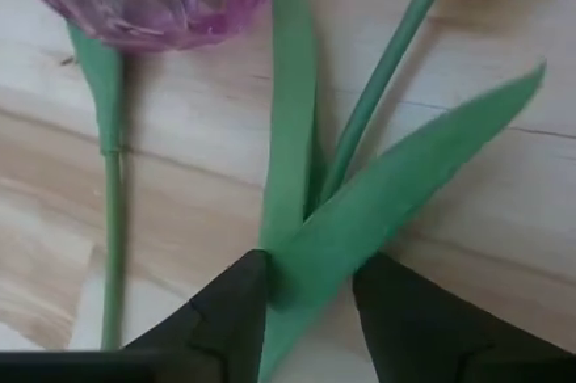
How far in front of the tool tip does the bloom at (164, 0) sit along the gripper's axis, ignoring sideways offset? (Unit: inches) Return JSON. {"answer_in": 0.4}
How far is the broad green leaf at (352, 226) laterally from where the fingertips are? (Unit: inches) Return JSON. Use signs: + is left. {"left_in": -0.3}
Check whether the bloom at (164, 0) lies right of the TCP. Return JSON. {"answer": false}
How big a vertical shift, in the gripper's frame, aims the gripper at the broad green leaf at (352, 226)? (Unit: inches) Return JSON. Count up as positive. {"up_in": 0.6}
